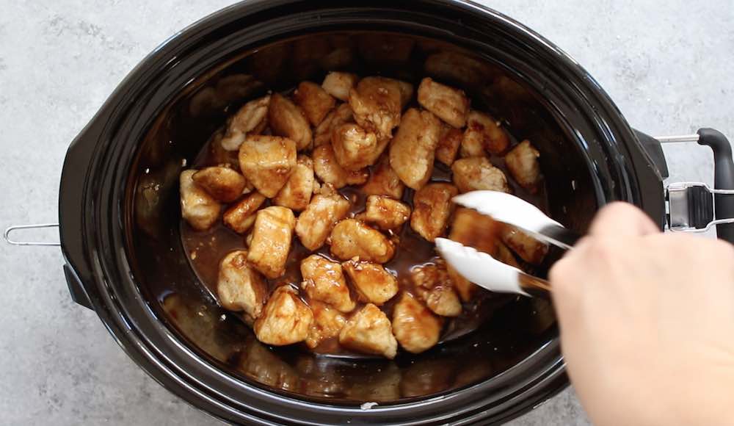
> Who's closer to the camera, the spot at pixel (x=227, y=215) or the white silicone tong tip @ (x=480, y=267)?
The white silicone tong tip @ (x=480, y=267), it seems.
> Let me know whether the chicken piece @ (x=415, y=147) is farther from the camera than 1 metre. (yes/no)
no
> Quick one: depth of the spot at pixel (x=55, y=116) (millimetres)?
About 771 millimetres.
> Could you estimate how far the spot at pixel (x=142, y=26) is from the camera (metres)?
Approximately 0.771 metres.
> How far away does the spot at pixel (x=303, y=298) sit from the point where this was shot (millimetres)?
Maybe 739 millimetres.
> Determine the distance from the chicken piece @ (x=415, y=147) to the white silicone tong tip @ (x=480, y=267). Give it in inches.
That's roughly 5.0 inches.
